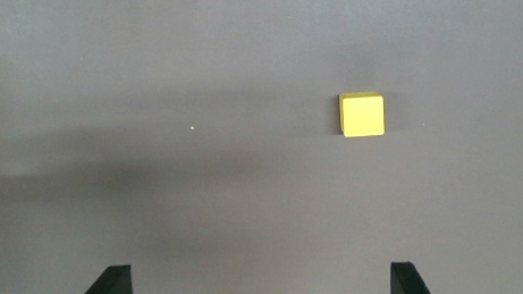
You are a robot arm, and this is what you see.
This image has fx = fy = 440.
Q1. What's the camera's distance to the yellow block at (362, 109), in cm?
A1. 54.3 centimeters

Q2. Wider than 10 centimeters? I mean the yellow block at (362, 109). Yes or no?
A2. no

